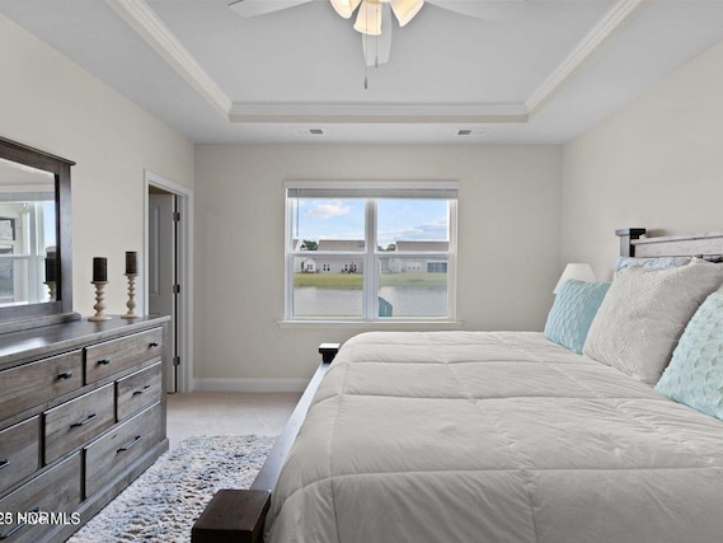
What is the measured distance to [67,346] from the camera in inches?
80.7

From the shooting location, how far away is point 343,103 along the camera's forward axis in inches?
149

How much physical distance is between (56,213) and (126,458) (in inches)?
56.3

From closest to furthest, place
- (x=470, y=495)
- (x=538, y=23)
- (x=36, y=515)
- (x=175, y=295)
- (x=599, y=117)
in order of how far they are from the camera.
(x=470, y=495) < (x=36, y=515) < (x=538, y=23) < (x=599, y=117) < (x=175, y=295)

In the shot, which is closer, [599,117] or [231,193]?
[599,117]

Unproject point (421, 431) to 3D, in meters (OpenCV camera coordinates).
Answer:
(0.17, 0.45, 1.24)

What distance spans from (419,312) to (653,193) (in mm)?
2364

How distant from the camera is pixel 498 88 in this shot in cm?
344

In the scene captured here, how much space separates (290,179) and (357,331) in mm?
1672

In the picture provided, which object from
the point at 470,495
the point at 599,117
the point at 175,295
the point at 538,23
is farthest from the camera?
the point at 175,295

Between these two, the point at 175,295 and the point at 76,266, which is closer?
the point at 76,266

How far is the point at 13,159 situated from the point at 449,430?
2.44m

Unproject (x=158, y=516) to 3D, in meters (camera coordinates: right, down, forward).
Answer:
(-1.03, 1.24, 2.29)

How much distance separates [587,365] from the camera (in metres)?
2.02

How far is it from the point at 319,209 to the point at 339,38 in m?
2.06

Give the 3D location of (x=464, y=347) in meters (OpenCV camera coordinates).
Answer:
(0.57, 0.42, 2.47)

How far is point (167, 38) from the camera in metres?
2.68

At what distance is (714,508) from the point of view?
0.99 m

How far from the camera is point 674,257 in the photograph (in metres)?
2.46

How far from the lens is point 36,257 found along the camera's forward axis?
2424 mm

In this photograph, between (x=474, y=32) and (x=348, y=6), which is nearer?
(x=348, y=6)

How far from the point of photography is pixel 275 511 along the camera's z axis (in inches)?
43.1

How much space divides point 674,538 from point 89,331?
246 centimetres
